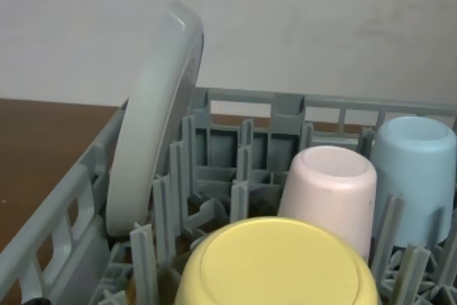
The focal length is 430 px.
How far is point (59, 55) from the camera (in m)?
0.601
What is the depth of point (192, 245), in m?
0.344
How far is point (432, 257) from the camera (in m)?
0.339
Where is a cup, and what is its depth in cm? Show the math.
Position in the image: (332, 178)
Endpoints: (286, 184), (374, 209)
Size in the image = sqrt((374 - 286)^2 + (209 - 184)^2) = 91 px
Physical size ≈ 6.1 cm
Depth = focal length * physical size / size in the image = 430 * 6.1 / 91 = 28.8 cm
